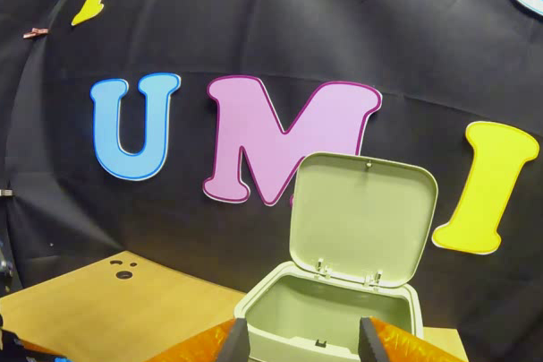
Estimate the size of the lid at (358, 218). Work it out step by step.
Real size ≈ 18.9 cm
Edges: (293, 206), (428, 232)
Apparent size = √((428 - 293)² + (232 - 206)²) = 137 px
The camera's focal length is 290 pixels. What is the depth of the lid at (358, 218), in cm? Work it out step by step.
Depth = focal length × real size / apparent size = 290 × 18.9 / 137 = 40.0 cm
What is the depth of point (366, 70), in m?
0.452
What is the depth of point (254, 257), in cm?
66.5
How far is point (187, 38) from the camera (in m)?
0.497
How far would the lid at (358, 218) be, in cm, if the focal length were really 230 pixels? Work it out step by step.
Depth = focal length × real size / apparent size = 230 × 18.9 / 137 = 31.7 cm
